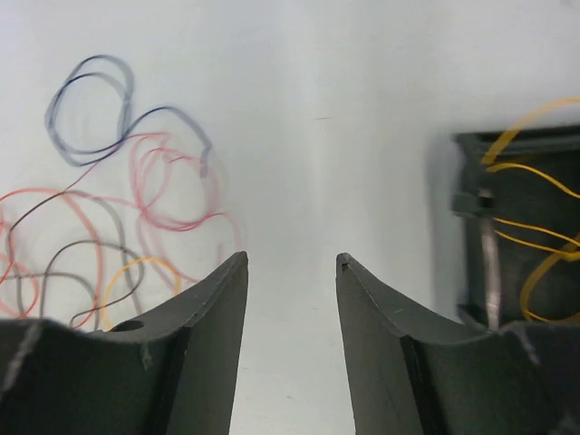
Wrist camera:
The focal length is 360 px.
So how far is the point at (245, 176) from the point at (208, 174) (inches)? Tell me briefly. Best guess: 1.4 inches.
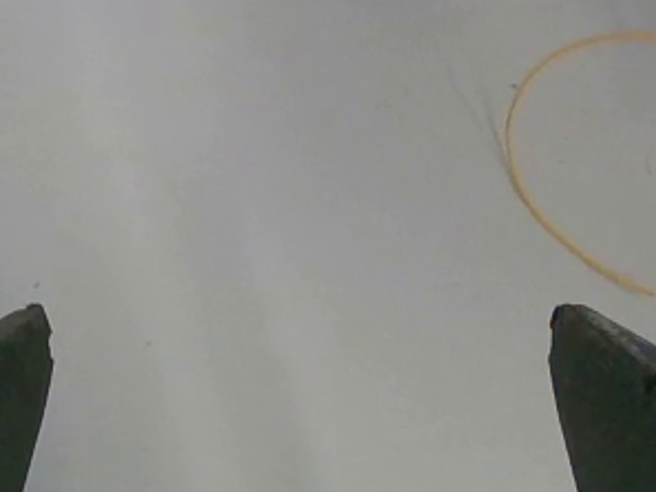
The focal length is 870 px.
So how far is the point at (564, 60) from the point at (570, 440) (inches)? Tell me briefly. Best guess: 13.9 inches.
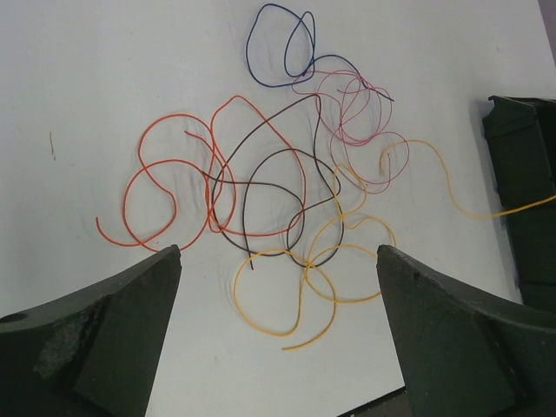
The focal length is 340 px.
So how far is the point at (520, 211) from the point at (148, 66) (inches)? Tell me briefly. Best guess: 20.9 inches.
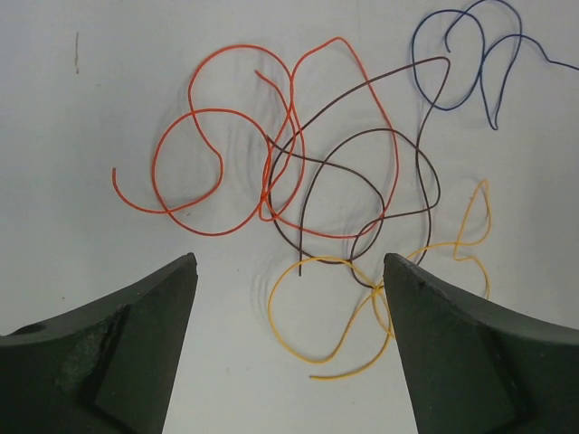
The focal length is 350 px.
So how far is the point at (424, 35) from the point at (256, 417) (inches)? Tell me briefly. Best guess: 13.7 inches.
